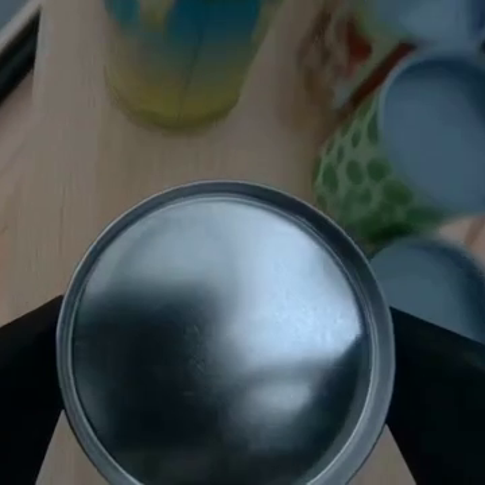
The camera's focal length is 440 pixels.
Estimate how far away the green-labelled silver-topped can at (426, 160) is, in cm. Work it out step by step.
Physical span: about 5.9 cm
Edges: (397, 66), (446, 221)
Span in the image = sqrt((446 - 397)^2 + (221 - 66)^2) = 163 px
Depth = focal length * physical span / span in the image = 440 * 5.9 / 163 = 15.9 cm
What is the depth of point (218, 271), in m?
0.093
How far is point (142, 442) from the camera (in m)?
0.084
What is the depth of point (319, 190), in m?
0.202
